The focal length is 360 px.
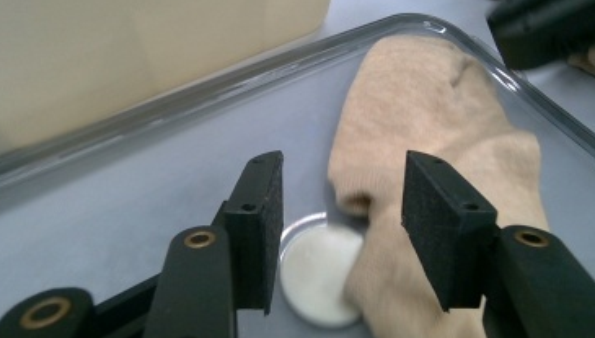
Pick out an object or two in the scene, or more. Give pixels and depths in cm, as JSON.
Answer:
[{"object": "white round disc", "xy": [321, 271], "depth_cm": 12.6}]

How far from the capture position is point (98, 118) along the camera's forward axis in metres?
0.153

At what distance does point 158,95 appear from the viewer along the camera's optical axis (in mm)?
164

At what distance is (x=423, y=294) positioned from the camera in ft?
0.334

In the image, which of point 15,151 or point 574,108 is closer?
point 15,151

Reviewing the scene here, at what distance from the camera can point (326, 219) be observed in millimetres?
141

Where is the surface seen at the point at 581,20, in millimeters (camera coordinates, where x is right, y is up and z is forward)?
(107, 56, 128)

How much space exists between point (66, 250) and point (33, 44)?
0.231ft

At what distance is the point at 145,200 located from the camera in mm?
140

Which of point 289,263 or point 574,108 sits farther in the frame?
point 574,108

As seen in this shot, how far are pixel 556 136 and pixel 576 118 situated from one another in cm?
2.2

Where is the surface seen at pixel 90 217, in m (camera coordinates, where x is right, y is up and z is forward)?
(-0.078, -0.018, 0.135)

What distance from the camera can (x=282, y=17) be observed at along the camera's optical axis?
174mm

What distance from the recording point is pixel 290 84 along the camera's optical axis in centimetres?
17.8

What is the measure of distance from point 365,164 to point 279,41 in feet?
0.296

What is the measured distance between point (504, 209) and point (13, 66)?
17.1cm

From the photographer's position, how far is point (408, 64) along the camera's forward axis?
16.7cm

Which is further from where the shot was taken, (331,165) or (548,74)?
(548,74)
